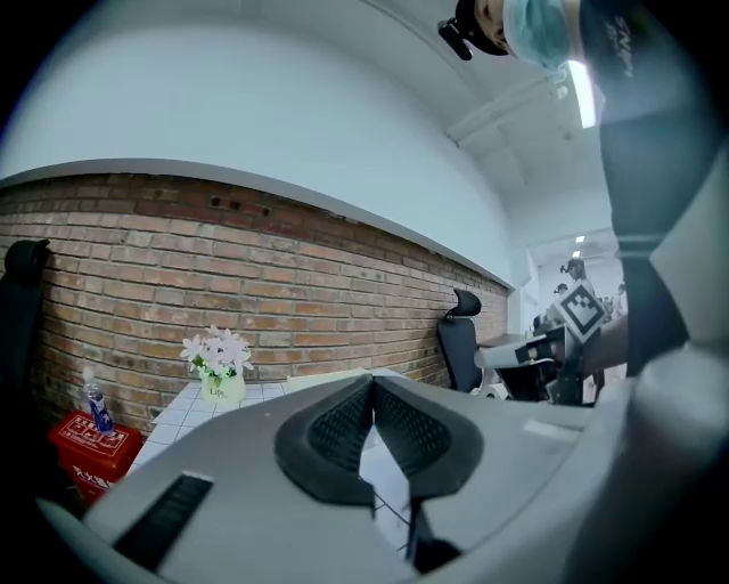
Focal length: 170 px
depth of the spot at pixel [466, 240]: 46 inches
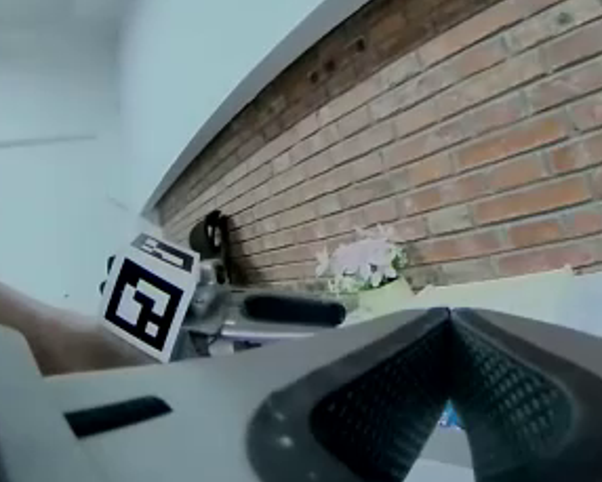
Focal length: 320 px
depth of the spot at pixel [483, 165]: 21 inches
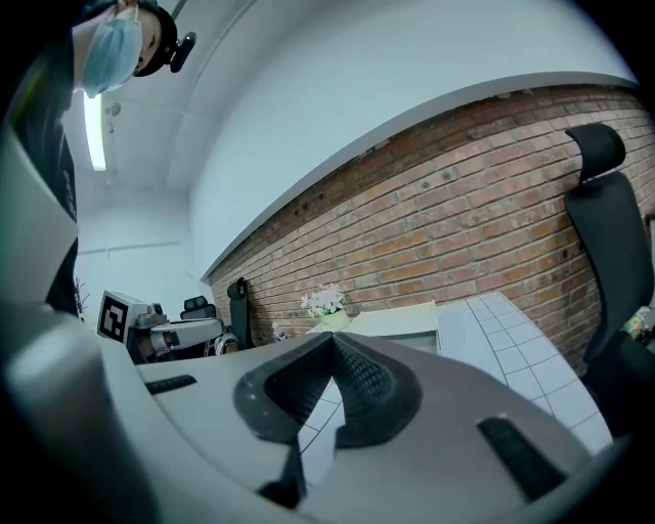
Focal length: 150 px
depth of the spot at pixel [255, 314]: 53 inches
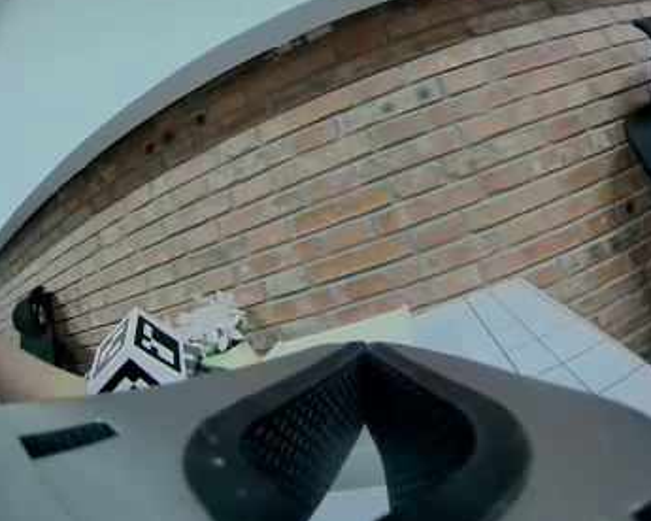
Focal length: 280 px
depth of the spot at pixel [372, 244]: 24 inches
